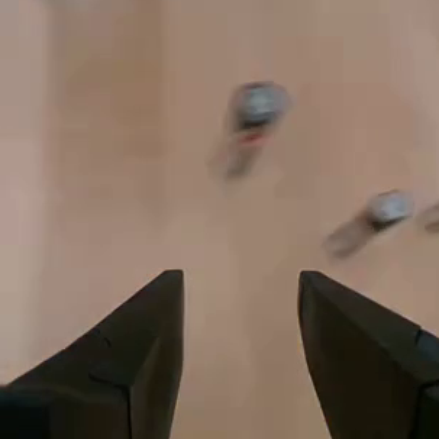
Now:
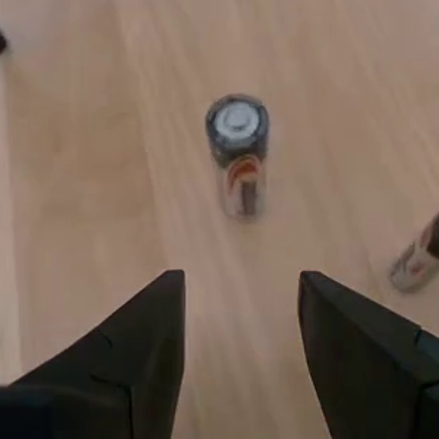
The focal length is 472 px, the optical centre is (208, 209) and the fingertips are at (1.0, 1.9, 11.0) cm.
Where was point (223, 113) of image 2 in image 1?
[251, 93]
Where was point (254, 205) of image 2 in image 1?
[247, 167]
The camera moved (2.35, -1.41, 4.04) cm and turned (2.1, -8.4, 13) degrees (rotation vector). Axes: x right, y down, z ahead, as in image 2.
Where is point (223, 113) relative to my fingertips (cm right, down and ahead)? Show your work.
Same point in image 1: (251, 93)
Lens distortion: small
Without the rotation = (251, 93) rotated by (-2.1, 8.4, -13) degrees = (295, 94)
Shift in x = 295 - 223 = 72 px
Pixels from centre = 295 - 208 = 87 px
Depth = (focal length * move right - pixels from centre * move ahead) / shift = (472 * 2.35 - 87 * 4.04) / 72 = (1109.2 - 351.48) / 72 = 757.72 / 72 = 10.5 cm
Right of the camera = (x - centre x) * depth / focal length = (223 - 208) * 10.5 / 472 = 0.3 cm
Down from the camera = (y - centre y) * depth / focal length = (113 - 209) * 10.5 / 472 = -2.1 cm
Offset = (right, down, depth) - fingertips = (0.3, -2.1, 10.5) - (1.0, 1.9, 11.0) = (-0.7, -4.0, -0.5) cm
Between the fingers? no
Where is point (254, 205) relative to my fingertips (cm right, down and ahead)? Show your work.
Same point in image 1: (247, 167)
Lens distortion: small
Without the rotation = (247, 167) rotated by (-2.1, 8.4, -13) degrees = (308, 168)
Shift in x = 308 - 254 = 54 px
Pixels from centre = 308 - 208 = 100 px
Depth = (focal length * move right - pixels from centre * move ahead) / shift = (472 * 2.35 - 100 * 4.04) / 54 = (1109.2 - 404) / 54 = 705.2 / 54 = 13.1 cm
Right of the camera = (x - centre x) * depth / focal length = (254 - 208) * 13.1 / 472 = 1.3 cm
Down from the camera = (y - centre y) * depth / focal length = (205 - 209) * 13.1 / 472 = -0.1 cm
Offset = (right, down, depth) - fingertips = (1.3, -0.1, 13.1) - (1.0, 1.9, 11.0) = (0.3, -2.0, 2.1) cm
Between the fingers? no
